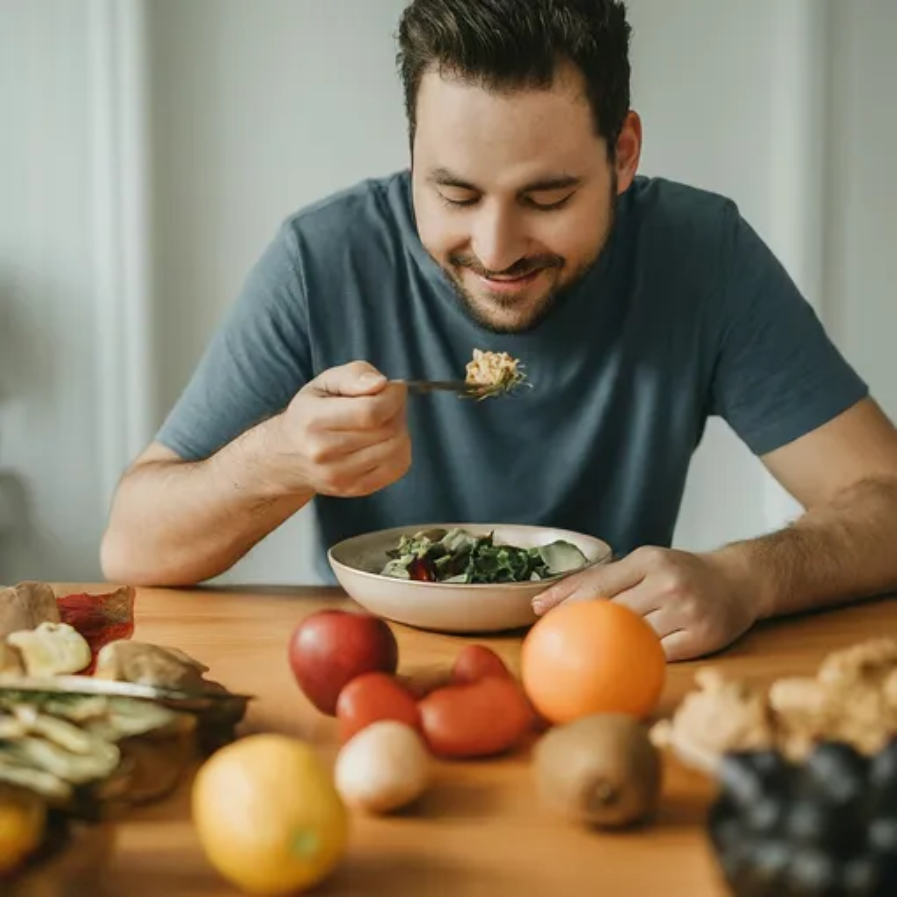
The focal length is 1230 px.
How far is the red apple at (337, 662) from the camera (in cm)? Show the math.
Edges: (298, 687), (389, 626)
Physical span ≈ 8.4 cm
Apparent span = sqrt((389 - 298)^2 + (687 - 626)^2) = 110 px
Depth = focal length * physical span / apparent span = 1230 * 8.4 / 110 = 93.9 cm
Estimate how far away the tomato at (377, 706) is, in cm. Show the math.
Edges: (335, 713), (414, 700)
Physical span ≈ 5.7 cm
Apparent span = sqrt((414 - 335)^2 + (713 - 700)^2) = 80 px
Depth = focal length * physical span / apparent span = 1230 * 5.7 / 80 = 87.6 cm
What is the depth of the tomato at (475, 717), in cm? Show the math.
Edges: (419, 715), (534, 715)
Physical span ≈ 8.4 cm
Apparent span = 534 - 419 = 115 px
Depth = focal length * physical span / apparent span = 1230 * 8.4 / 115 = 89.8 cm
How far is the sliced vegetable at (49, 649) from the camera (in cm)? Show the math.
Edges: (8, 642), (87, 642)
Physical span ≈ 6.6 cm
Apparent span = 87 - 8 = 79 px
Depth = focal length * physical span / apparent span = 1230 * 6.6 / 79 = 102.8 cm
